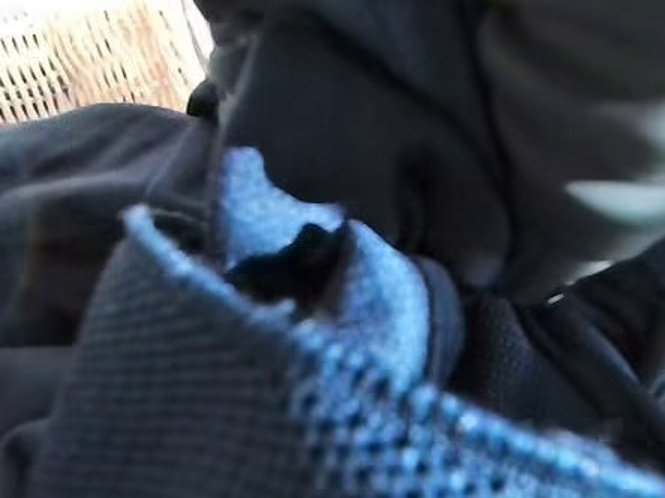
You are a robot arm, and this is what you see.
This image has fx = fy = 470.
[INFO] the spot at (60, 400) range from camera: 0.064 m
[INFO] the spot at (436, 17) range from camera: 0.069 m
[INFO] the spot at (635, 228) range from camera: 0.067 m
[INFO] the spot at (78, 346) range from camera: 0.066 m
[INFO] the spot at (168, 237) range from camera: 0.073 m
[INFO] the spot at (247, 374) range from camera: 0.052 m
